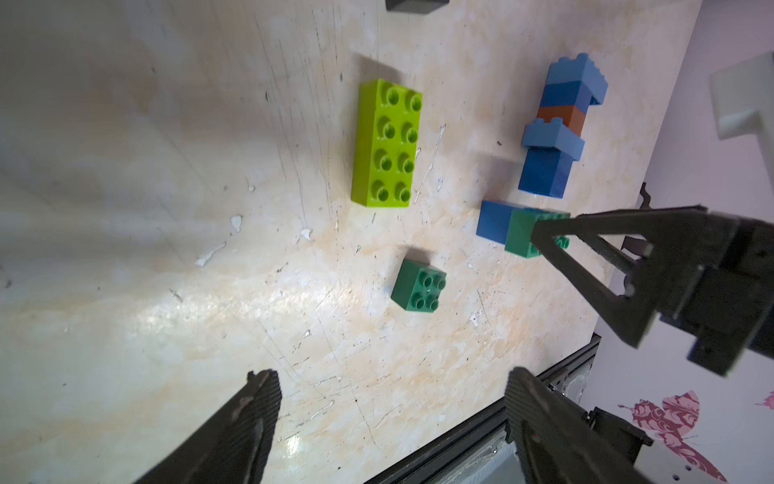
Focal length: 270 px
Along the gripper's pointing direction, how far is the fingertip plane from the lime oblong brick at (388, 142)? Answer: 9.2 cm
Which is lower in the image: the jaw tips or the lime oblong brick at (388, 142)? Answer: the jaw tips
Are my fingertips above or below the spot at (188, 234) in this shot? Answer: below
